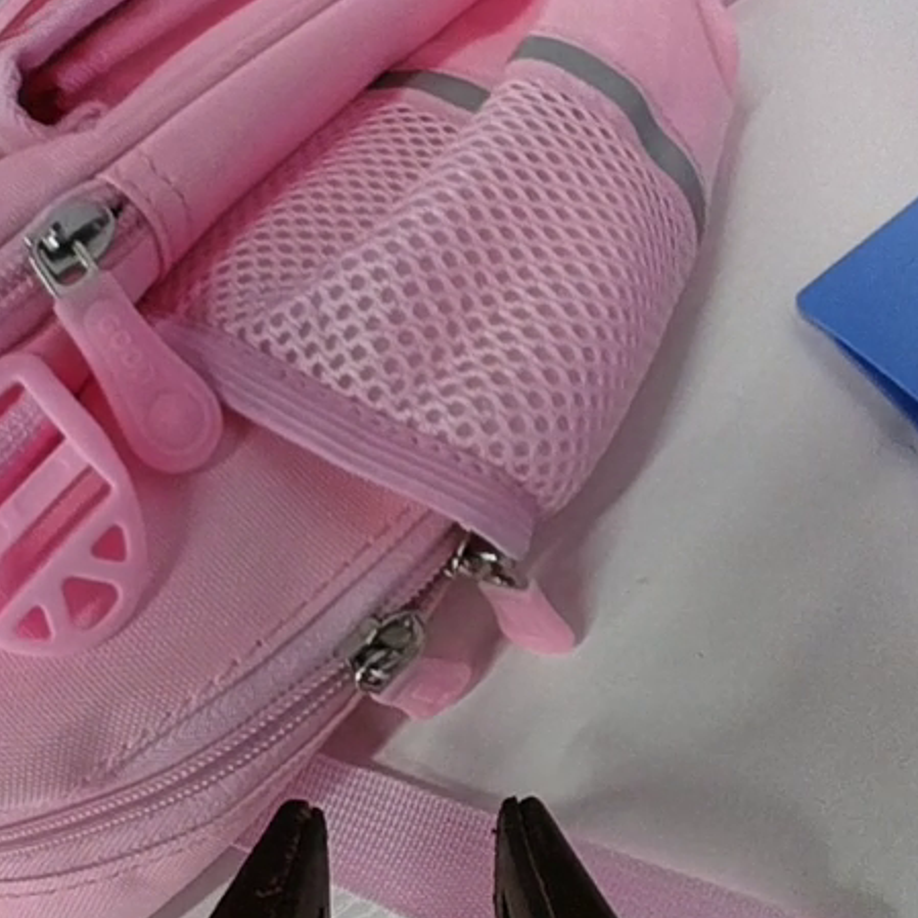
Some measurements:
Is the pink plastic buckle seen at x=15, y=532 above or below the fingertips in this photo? Above.
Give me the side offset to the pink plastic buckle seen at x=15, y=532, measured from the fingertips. 2.0 in to the left.
